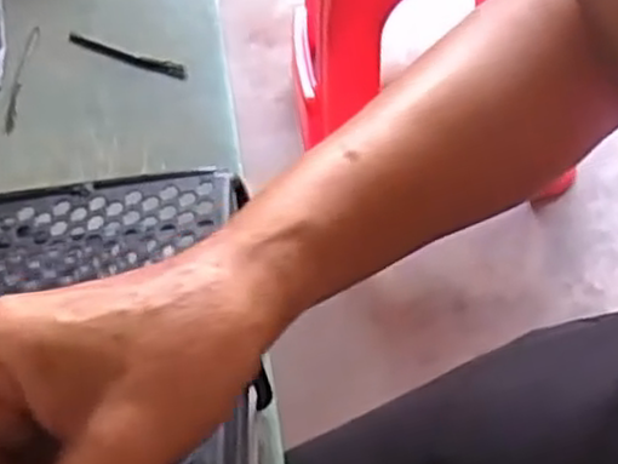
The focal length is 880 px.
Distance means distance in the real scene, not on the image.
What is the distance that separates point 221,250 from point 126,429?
0.203 feet

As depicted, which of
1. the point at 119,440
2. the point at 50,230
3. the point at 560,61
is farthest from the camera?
the point at 50,230

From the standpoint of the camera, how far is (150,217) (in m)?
0.424

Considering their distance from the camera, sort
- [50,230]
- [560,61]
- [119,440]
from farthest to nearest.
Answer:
[50,230]
[560,61]
[119,440]

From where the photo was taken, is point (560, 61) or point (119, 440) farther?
point (560, 61)

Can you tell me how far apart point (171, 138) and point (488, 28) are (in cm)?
25.9

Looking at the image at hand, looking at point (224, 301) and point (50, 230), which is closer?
point (224, 301)

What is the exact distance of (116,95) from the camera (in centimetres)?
60.0

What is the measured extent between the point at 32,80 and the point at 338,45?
53.4 centimetres

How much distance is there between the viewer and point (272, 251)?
271 mm

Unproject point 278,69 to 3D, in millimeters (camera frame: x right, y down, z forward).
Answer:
(-51, -278, 1515)

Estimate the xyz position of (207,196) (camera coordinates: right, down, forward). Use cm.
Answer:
(-4.8, -1.7, 42.5)

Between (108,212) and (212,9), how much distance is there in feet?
0.880

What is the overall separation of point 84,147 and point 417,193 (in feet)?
1.007

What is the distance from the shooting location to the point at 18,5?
0.652 metres

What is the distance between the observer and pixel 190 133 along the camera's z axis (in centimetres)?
56.2

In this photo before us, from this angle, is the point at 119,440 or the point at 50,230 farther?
the point at 50,230

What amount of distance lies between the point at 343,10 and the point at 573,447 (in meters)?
0.712

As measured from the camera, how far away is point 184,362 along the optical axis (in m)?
0.245

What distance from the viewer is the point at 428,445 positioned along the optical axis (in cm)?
48.7

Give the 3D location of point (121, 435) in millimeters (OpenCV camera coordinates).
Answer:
(-48, 53, 235)

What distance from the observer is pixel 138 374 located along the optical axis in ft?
0.782

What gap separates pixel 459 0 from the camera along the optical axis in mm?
1537
